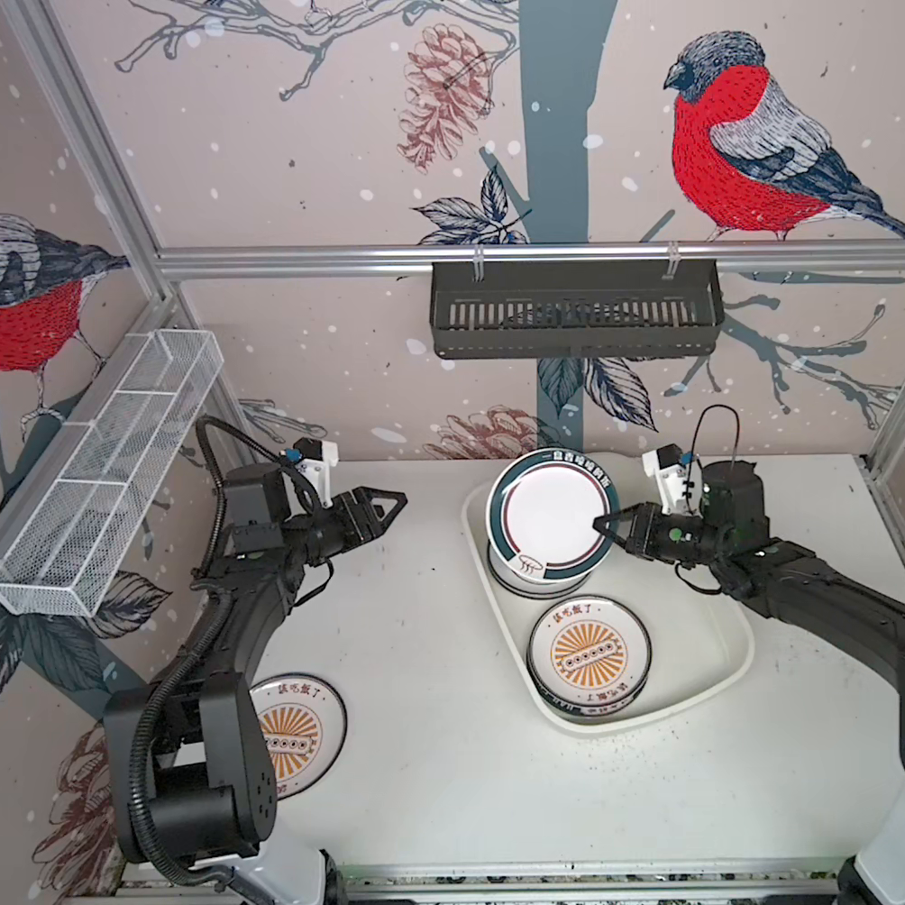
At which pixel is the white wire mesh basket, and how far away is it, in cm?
(107, 461), 81.2 cm
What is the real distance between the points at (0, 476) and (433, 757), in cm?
60.1
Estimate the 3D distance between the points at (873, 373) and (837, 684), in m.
0.543
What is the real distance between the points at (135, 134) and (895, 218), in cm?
102.4
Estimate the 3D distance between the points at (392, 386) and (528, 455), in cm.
38.3
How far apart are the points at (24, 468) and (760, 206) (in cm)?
98.7
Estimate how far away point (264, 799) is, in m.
0.493
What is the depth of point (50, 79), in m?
0.758
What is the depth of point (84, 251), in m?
0.836
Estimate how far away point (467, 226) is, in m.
0.946
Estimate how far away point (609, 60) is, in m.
0.792
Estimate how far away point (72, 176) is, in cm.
81.6
